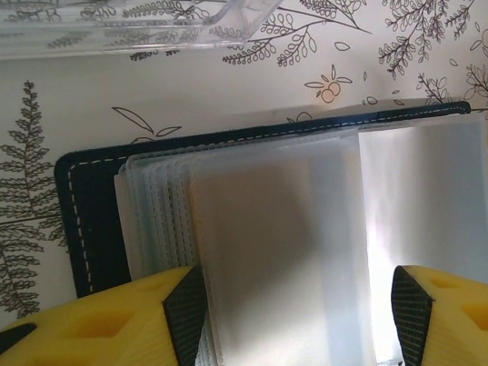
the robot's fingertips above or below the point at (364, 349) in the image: above
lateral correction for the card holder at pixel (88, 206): left
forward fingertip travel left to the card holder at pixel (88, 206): 0.6 cm
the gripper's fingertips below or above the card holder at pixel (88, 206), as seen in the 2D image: below
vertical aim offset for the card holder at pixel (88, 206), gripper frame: up by 2.0 cm
